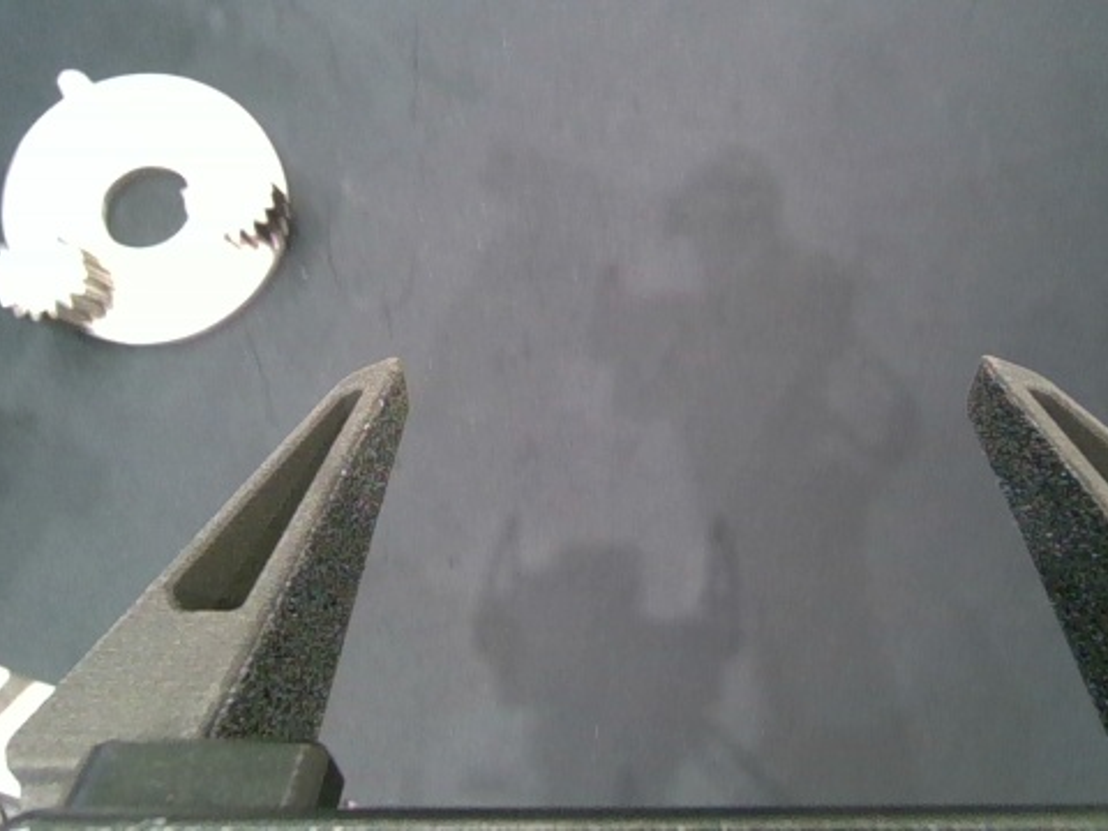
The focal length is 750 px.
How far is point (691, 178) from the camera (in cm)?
40.1
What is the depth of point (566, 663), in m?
0.37
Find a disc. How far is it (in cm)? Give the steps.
Location: (174, 292)
Opposite edges: (29, 133), (264, 279)
Span in the image = √((264 - 29)² + (279 - 133)²) = 277 px
Physical span ≈ 14.3 cm
Distance = focal length × physical span / span in the image = 750 × 14.3 / 277 = 38.7 cm
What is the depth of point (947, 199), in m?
0.41
